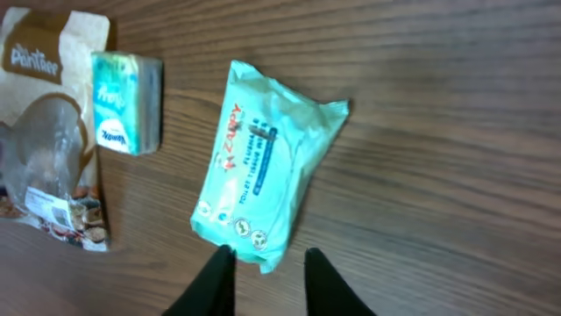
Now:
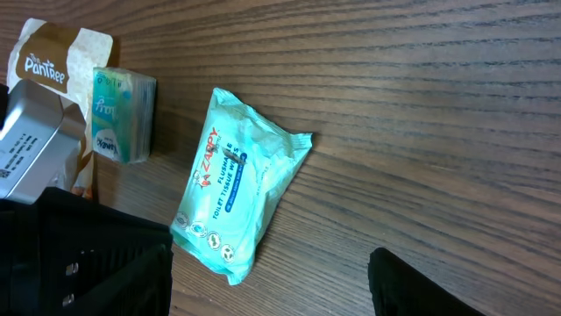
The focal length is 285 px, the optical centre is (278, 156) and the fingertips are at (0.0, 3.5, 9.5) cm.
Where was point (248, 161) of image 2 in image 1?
[278, 136]
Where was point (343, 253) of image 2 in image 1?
[384, 227]
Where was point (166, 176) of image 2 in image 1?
[179, 165]
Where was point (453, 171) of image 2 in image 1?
[506, 127]
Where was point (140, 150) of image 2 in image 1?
[150, 139]
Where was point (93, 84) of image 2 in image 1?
[92, 72]
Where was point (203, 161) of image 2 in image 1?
[226, 142]
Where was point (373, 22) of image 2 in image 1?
out of view
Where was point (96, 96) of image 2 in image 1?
[97, 84]
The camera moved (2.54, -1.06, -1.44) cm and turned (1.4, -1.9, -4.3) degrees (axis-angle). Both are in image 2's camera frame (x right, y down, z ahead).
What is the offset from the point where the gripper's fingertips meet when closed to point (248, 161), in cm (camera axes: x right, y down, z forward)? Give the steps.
Same point in image 1: (278, 136)
Lens distortion: small
With the camera's turn undone = (278, 136) rotated by (-1.4, 1.9, 4.3) degrees = (289, 143)
Shift in x = 289 - 248 = 41 px
Pixels from centre = 289 - 278 = 11 px
Depth = (focal length * move right - pixels from centre * move ahead) / shift = (285 * 2.54 - 11 * (-1.44)) / 41 = (723.9 - (-15.84)) / 41 = 739.74 / 41 = 18.0 cm
Right of the camera = (x - centre x) * depth / focal length = (248 - 278) * 18.0 / 285 = -1.9 cm
Down from the camera = (y - centre y) * depth / focal length = (161 - 156) * 18.0 / 285 = 0.3 cm
From the fingertips = (right, down, depth) - fingertips = (-1.9, 0.3, 18.0) - (0.0, 3.5, 9.5) = (-1.9, -3.2, 8.5) cm
If I closed now, would that point be between the fingertips? no
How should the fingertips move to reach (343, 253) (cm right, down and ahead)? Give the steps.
Same point in image 1: (384, 227)
Lens distortion: small
With the camera's turn undone = (384, 227) rotated by (-1.4, 1.9, 4.3) degrees = (390, 244)
Shift in x = 390 - 343 = 47 px
Pixels from centre = 390 - 278 = 112 px
Depth = (focal length * move right - pixels from centre * move ahead) / shift = (285 * 2.54 - 112 * (-1.44)) / 47 = (723.9 - (-161.28)) / 47 = 885.18 / 47 = 18.8 cm
Right of the camera = (x - centre x) * depth / focal length = (343 - 278) * 18.8 / 285 = 4.3 cm
Down from the camera = (y - centre y) * depth / focal length = (253 - 156) * 18.8 / 285 = 6.4 cm
From the fingertips = (right, down, depth) - fingertips = (4.3, 6.4, 18.8) - (0.0, 3.5, 9.5) = (4.3, 2.9, 9.3) cm
If I closed now, would that point be between the fingertips? no
